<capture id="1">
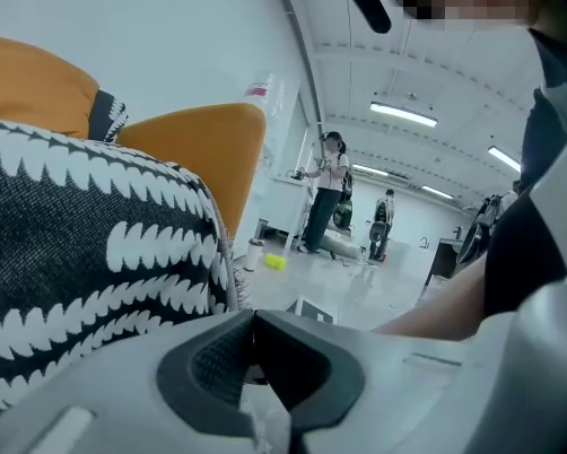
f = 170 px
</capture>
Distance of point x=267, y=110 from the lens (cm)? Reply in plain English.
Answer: The camera is 103.8 cm from point x=267, y=110.
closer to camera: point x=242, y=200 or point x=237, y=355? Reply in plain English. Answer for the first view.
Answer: Closer: point x=237, y=355
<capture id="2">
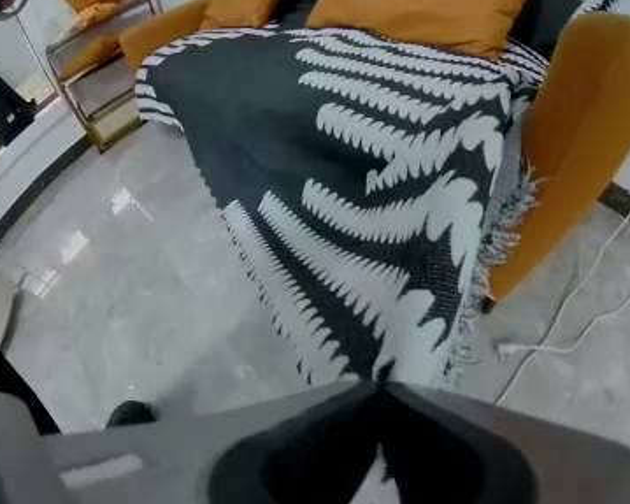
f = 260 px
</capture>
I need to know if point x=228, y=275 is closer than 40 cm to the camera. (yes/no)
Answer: No.
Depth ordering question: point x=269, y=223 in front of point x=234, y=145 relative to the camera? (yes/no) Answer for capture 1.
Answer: No.
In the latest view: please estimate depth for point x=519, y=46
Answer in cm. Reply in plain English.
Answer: That's 38.0 cm.
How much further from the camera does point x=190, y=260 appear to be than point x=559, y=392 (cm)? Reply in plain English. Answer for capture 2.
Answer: 33.4 cm, approximately.
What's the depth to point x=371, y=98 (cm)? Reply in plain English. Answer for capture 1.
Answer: Maybe 252.8 cm.
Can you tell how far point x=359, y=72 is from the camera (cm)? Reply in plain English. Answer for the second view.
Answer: 38.2 cm from the camera.
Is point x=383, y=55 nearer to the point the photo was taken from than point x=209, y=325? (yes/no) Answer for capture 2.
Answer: Yes.
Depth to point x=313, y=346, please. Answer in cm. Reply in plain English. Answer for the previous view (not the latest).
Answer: 6.4 cm from the camera.
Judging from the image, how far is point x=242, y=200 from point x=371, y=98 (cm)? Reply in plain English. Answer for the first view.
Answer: About 355.5 cm.
